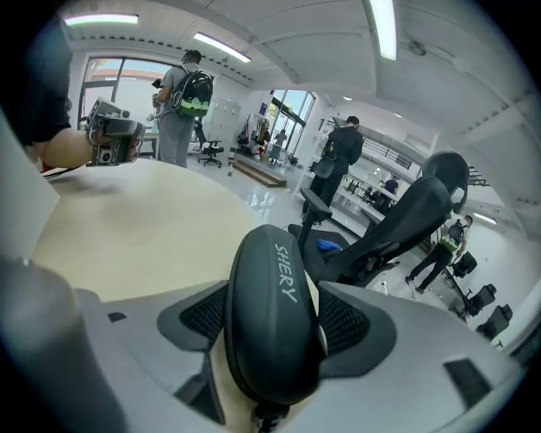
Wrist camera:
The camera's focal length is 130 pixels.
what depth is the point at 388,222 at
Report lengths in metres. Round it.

Estimated at 0.3 m.

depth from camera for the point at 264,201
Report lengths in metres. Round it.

It's roughly 2.3 m from the lens.

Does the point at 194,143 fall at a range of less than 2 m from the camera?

No

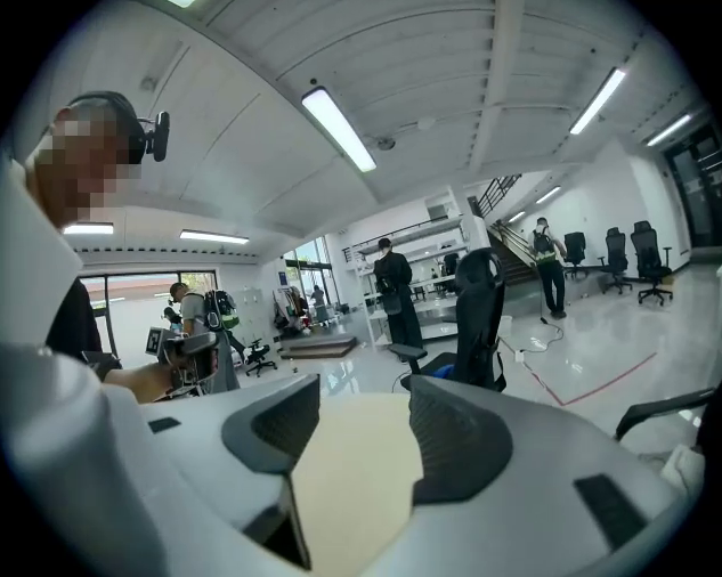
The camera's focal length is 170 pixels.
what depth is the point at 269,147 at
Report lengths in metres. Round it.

Estimated at 1.5 m.

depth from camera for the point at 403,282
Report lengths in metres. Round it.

It's roughly 2.3 m from the lens.

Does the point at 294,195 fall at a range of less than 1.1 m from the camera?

No

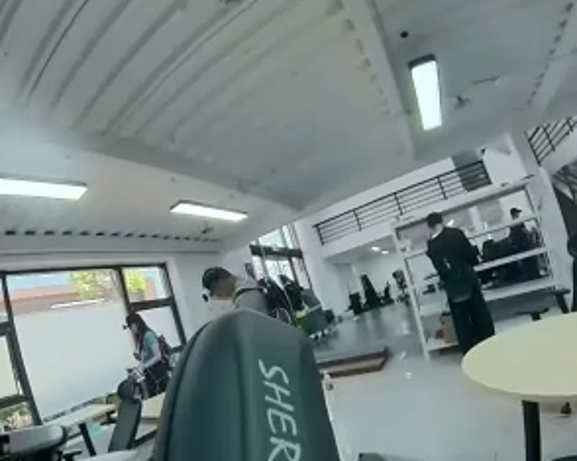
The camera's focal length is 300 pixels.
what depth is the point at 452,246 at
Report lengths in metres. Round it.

Estimated at 3.2 m.

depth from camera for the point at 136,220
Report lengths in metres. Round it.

It's roughly 3.8 m from the lens.

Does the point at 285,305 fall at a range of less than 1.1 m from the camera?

No

